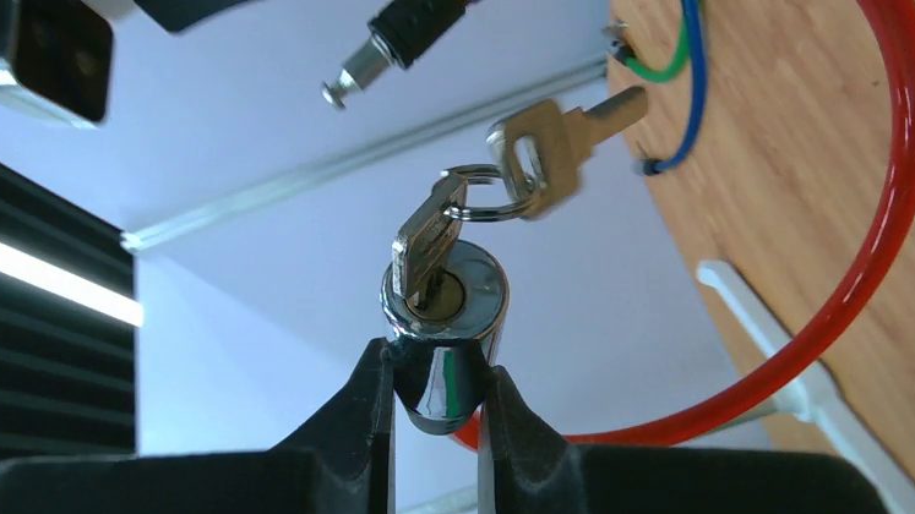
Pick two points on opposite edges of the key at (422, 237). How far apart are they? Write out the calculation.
Real span ≈ 1.2 cm
Opposite edges: (399, 232), (452, 245)
Span in the image = √((452 - 399)² + (245 - 232)²) = 55 px
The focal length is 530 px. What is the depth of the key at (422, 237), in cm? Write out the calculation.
Depth = focal length × real span / span in the image = 530 × 1.2 / 55 = 11.6 cm
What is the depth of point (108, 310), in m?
2.22
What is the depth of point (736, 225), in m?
0.56
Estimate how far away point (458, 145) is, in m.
0.95
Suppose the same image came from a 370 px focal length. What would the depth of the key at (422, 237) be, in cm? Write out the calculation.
Depth = focal length × real span / span in the image = 370 × 1.2 / 55 = 8.1 cm
